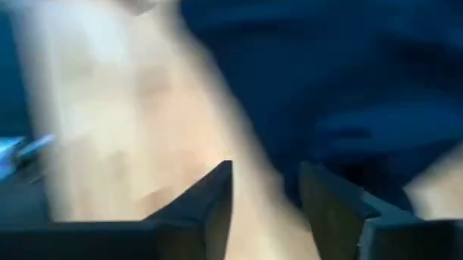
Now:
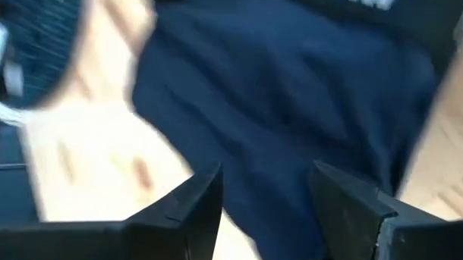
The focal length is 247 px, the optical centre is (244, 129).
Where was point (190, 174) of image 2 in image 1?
[201, 87]
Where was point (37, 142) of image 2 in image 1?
[44, 29]
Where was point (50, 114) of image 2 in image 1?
[62, 1]
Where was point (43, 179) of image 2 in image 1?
[48, 67]
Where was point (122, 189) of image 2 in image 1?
[131, 90]
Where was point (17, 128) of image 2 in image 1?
[21, 9]
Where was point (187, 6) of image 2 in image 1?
out of view
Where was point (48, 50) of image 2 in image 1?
out of view
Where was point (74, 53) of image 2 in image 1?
out of view
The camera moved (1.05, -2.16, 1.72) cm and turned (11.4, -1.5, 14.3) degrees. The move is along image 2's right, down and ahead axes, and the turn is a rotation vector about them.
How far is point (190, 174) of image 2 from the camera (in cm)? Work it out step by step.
Match in image 1: (201, 87)
Lens distortion: small
Without the rotation = (201, 87) rotated by (-11.4, 1.5, -14.3) degrees = (205, 147)
Shift in y = 147 − 174 = -27 px
Pixels from centre = 147 − 129 = 18 px
Depth = (focal length × move down − pixels from centre × move ahead) / shift = (247 × (-2.16) − 18 × 1.72) / (-27) = (-533.52 − 30.96) / (-27) = -564.48 / (-27) = 20.9 cm
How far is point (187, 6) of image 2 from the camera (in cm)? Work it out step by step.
Match in image 1: out of view, so can't triangulate
Estimated depth ≈ 20.5 cm
